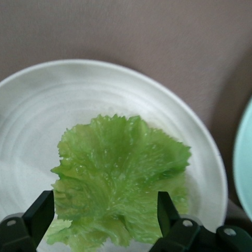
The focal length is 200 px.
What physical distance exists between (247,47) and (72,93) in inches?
5.29

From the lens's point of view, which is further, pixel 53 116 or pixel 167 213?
pixel 53 116

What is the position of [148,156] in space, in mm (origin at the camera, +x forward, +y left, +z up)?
(151, -16, -23)

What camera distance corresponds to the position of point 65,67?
0.444ft

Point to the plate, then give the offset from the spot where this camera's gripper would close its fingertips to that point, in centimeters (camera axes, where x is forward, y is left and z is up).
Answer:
(6, 131), offset (0.8, 8.7, 5.9)

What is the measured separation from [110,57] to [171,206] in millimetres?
116

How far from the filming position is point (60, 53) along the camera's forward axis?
0.162 m

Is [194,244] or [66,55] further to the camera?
[66,55]

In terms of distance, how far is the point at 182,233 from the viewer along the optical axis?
10.0 centimetres

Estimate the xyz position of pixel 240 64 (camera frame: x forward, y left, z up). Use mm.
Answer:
(154, -85, 46)

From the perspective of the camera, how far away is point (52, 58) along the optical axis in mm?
164

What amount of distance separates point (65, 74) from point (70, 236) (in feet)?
0.422

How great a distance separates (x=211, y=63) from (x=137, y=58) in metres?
0.056

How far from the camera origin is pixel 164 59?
15.7 cm

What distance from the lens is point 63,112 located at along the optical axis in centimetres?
16.7

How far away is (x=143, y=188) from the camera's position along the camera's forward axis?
156 mm

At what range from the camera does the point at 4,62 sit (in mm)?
168

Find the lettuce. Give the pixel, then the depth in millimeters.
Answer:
[119,181], 154 millimeters
